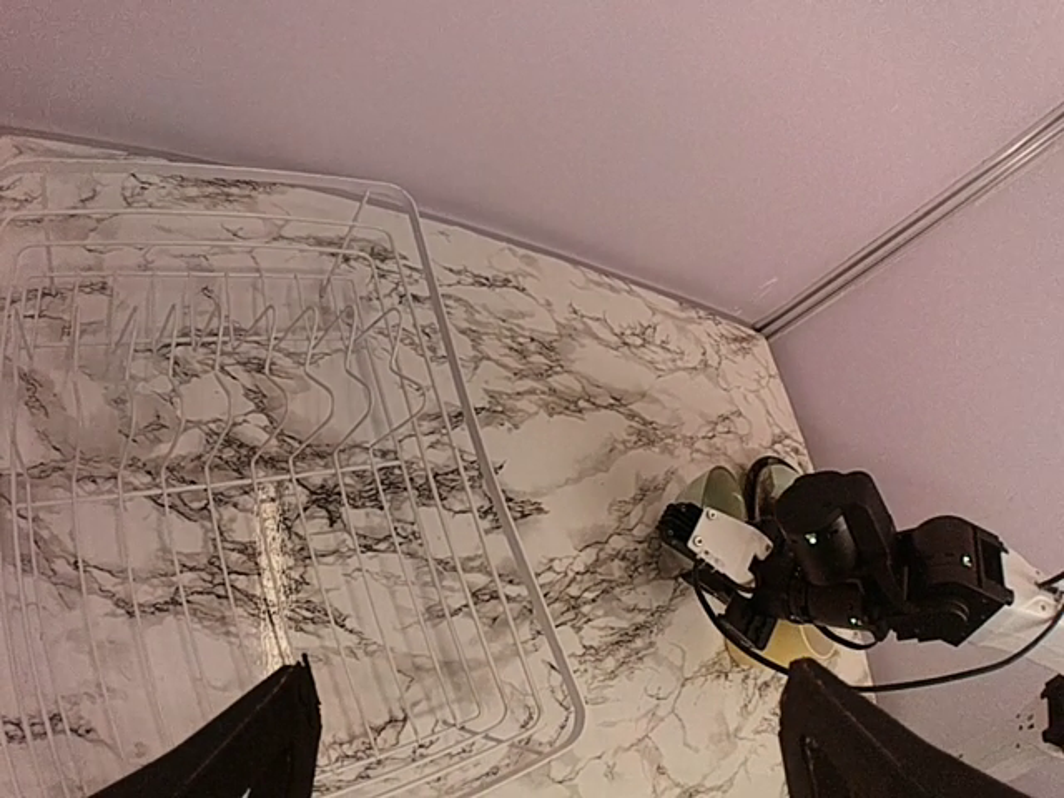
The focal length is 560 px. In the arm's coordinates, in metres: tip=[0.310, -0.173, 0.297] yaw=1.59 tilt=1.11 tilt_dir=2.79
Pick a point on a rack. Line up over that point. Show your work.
Rack: at (250, 486)
Spot straight below the gripper: (281, 699)
Gap right in the picture ≈ -0.042 m
Gap up in the picture ≈ 0.139 m
Picture right, in the arm's axes = (cos(yaw), sin(yaw)) = (cos(1.59), sin(1.59)) = (-0.019, 1.000)
Picture up, in the arm's axes = (-sin(yaw), cos(yaw)) = (-1.000, -0.019)
Move = gap right · picture right + gap up · picture up = -0.042 · (-0.019, 1.000) + 0.139 · (-1.000, -0.019) = (-0.138, -0.045) m
New position = tip + move = (0.310, -0.173) + (-0.138, -0.045) = (0.172, -0.218) m
Length of the move = √((-0.138)² + (-0.045)²) = 0.145 m
Already lined up (within 0.02 m)? 0.145 ≥ 0.02, so no
